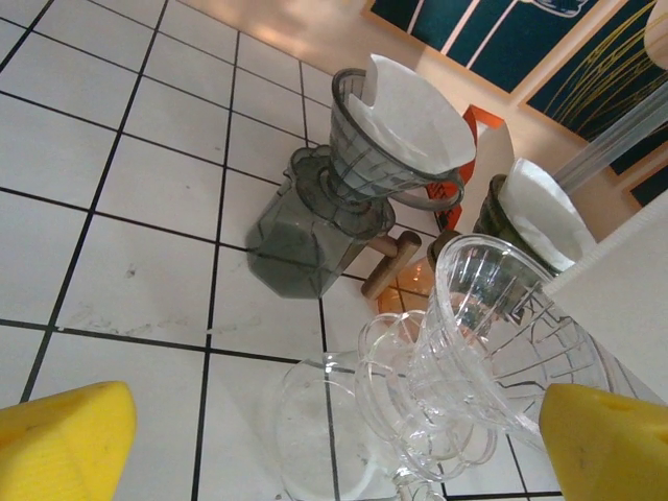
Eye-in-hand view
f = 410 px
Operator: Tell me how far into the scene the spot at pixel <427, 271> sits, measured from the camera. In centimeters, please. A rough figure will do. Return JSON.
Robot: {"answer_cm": 46}
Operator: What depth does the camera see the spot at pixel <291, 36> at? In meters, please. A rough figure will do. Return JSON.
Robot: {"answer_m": 0.62}
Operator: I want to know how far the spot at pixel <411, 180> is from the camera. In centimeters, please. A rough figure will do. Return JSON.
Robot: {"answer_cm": 26}
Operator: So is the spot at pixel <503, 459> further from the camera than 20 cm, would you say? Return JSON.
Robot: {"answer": true}
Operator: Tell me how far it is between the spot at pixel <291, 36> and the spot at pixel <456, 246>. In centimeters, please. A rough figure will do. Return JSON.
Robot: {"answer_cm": 54}
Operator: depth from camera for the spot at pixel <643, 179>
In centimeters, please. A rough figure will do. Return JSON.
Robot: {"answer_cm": 79}
